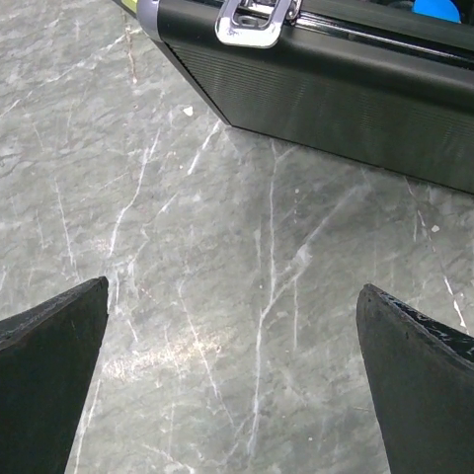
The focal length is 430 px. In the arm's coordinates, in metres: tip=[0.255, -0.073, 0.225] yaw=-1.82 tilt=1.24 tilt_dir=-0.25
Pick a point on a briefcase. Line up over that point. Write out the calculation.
Briefcase: at (466, 98)
Going straight down, the gripper lands at: (243, 351)
Offset right in the picture ≈ 0.092 m
Offset up in the picture ≈ 0.077 m
Picture right, in the arm's axes = (cos(yaw), sin(yaw)) = (cos(-1.82), sin(-1.82)) = (-0.247, -0.969)
Picture up, in the arm's axes = (-sin(yaw), cos(yaw)) = (0.969, -0.247)
Move = offset right × picture right + offset up × picture up = 0.092 × (-0.247, -0.969) + 0.077 × (0.969, -0.247) = (0.052, -0.108) m
Target = tip + move = (0.255, -0.073) + (0.052, -0.108) = (0.307, -0.181) m
Length of the move = √(0.052² + (-0.108)²) = 0.120 m
Lined up before the move (within 0.02 m)? 0.120 ≥ 0.02, so no
